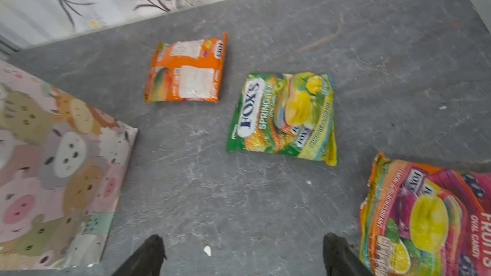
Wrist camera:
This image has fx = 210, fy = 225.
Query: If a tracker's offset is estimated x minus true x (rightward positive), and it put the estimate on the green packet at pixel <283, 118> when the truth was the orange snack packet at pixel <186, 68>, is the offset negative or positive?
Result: Positive
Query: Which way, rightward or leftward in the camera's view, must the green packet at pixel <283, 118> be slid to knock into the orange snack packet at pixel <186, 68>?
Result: Leftward
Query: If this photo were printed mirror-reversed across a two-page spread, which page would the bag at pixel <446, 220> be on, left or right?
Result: Left
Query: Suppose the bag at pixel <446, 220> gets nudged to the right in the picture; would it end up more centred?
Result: No
